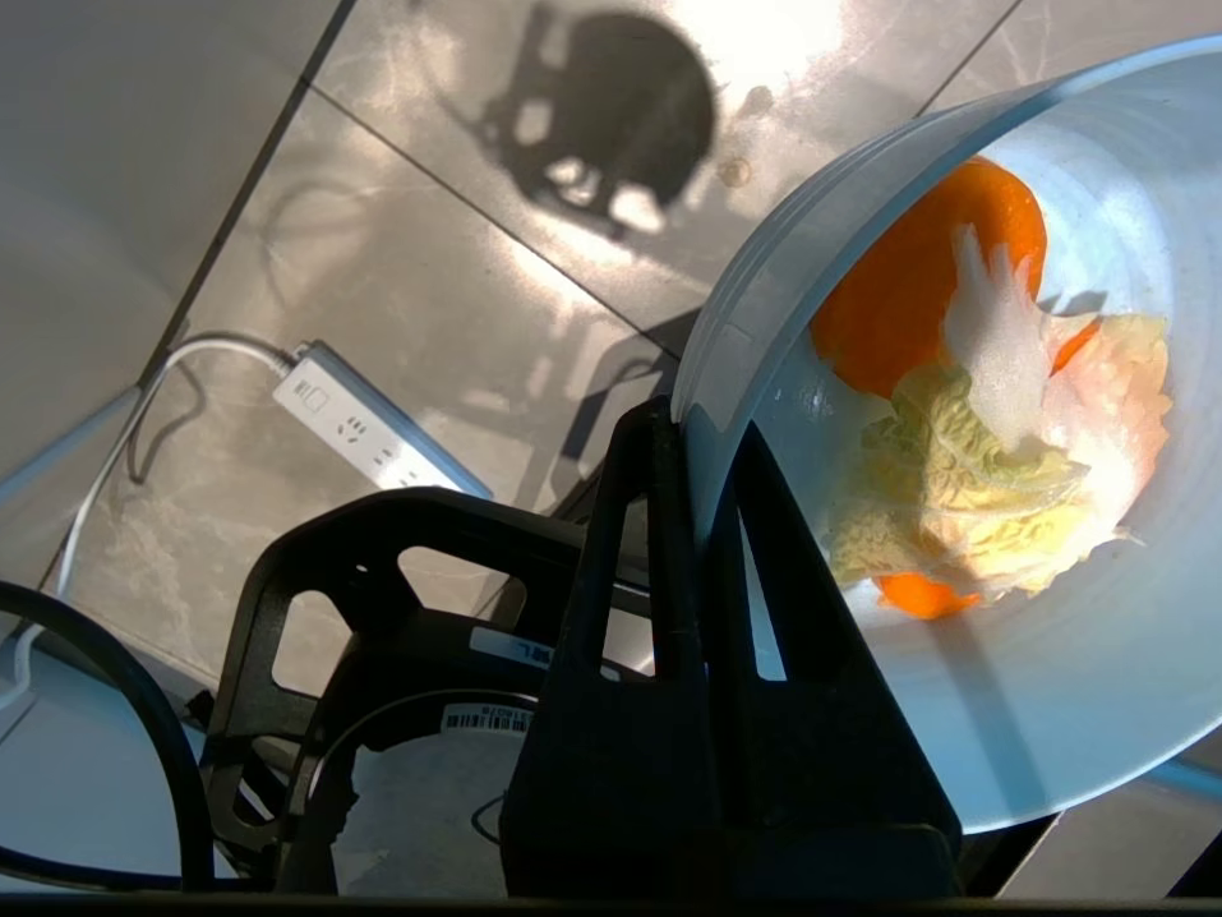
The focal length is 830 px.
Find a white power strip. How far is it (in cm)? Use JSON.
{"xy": [324, 395], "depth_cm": 69.8}
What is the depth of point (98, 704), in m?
0.846
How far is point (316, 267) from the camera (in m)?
0.677
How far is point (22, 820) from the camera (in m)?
0.705
